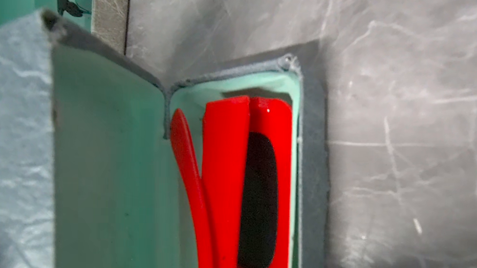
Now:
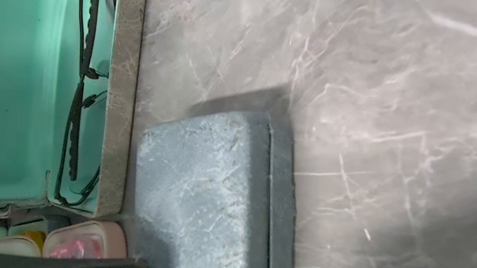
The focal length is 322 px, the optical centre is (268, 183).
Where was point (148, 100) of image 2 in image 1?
[140, 43]
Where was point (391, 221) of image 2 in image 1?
[452, 211]
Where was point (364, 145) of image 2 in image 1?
[422, 107]
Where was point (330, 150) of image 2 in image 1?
[371, 112]
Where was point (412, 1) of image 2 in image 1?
out of view
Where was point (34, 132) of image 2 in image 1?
hidden
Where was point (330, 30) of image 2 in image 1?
out of view
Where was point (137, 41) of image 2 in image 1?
out of view
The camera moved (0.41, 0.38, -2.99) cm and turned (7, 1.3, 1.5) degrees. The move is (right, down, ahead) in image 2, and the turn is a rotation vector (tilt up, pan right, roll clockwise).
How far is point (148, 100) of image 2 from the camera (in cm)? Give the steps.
In image 1: (140, 43)
Lens distortion: small, but non-square pixels can throw off triangulation
Estimated depth: about 20.0 cm
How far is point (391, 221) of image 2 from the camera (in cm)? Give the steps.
In image 1: (452, 211)
Lens distortion: small
With the camera's turn undone = (452, 211) rotated by (-7, -1.3, -1.5) degrees = (447, 246)
Parallax in x = 447 - 391 = 56 px
Pixels from centre = 447 - 268 = 179 px
Depth = (focal length * move right - pixels from centre * move ahead) / parallax = (322 * 0.41 - 179 * (-2.99)) / 56 = (132.02 - (-535.21)) / 56 = 667.23 / 56 = 11.9 cm
